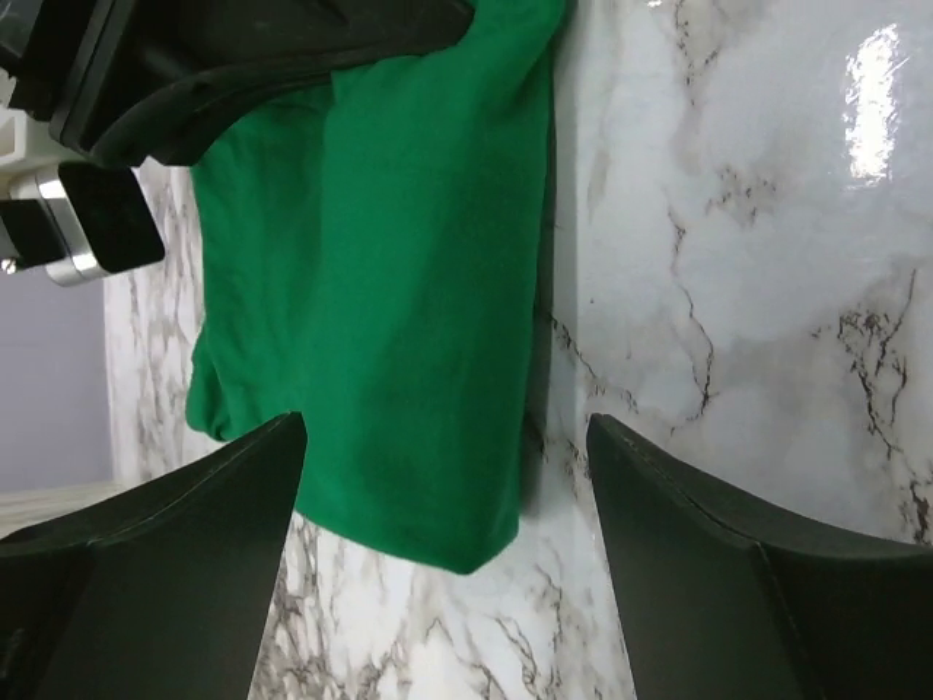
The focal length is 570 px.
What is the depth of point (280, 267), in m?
0.279
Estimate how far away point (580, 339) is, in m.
0.174
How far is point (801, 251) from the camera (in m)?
0.131
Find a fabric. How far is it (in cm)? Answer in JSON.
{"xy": [371, 204], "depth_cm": 16.0}
